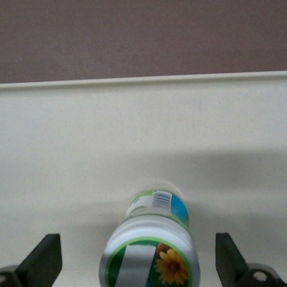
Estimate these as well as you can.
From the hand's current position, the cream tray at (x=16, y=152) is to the left.
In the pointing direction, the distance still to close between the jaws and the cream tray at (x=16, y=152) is 0.073 metres.
